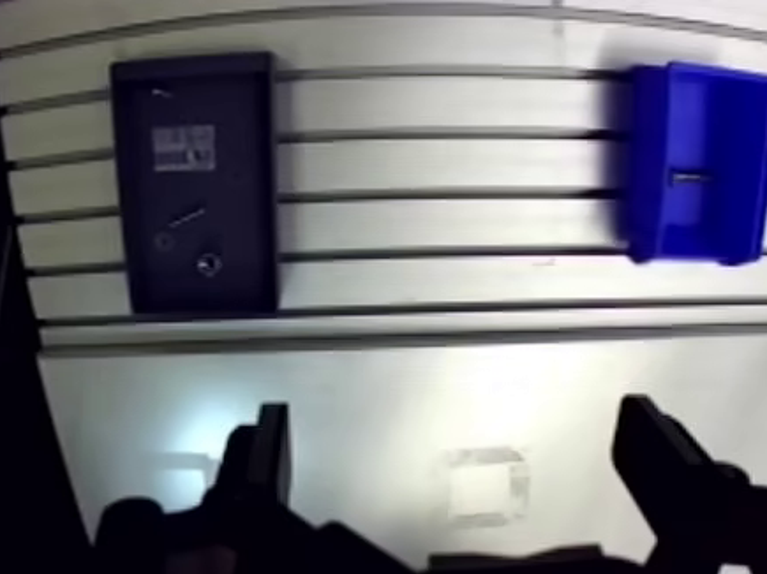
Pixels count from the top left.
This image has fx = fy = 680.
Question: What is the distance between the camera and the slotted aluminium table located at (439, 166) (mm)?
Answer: 524mm

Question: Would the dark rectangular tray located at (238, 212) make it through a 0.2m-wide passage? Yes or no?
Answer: Yes

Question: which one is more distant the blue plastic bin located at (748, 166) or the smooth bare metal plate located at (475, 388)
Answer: The smooth bare metal plate

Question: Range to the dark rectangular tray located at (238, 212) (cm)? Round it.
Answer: 54cm

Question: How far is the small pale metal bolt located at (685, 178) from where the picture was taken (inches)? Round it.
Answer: 20in

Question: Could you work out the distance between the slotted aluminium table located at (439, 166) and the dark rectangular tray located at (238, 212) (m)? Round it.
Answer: 0.17m

